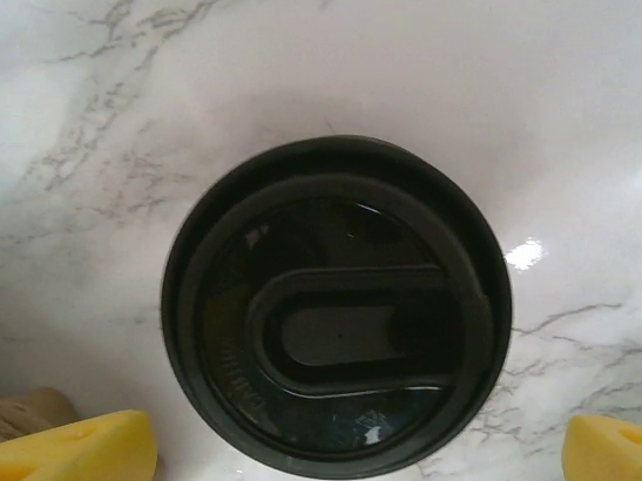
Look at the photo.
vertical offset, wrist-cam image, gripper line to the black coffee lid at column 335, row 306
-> Up by 9 millimetres
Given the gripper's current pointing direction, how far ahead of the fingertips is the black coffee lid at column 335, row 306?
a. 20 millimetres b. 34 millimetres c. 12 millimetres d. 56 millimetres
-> b. 34 millimetres
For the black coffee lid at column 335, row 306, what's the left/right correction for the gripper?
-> Left by 6 millimetres
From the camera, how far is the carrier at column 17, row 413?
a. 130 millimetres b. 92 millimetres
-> a. 130 millimetres
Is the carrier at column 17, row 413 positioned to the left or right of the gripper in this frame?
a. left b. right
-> a. left
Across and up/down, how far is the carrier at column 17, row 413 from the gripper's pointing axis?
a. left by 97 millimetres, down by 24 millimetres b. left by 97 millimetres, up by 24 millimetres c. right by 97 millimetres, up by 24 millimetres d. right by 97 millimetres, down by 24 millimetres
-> a. left by 97 millimetres, down by 24 millimetres
